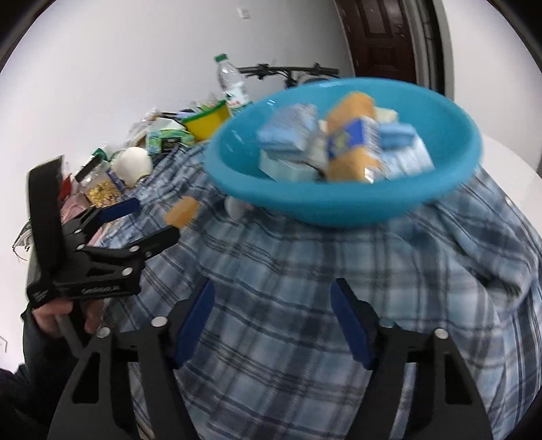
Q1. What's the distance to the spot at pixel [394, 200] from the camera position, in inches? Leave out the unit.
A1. 3.9

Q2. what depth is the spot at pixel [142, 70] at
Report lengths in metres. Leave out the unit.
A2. 0.507

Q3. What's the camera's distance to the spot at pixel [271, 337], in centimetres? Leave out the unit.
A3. 15.4

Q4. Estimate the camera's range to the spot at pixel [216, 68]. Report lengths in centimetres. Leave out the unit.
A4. 77.3

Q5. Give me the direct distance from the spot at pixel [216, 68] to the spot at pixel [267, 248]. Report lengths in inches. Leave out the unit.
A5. 39.3

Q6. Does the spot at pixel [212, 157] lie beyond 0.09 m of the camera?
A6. Yes.

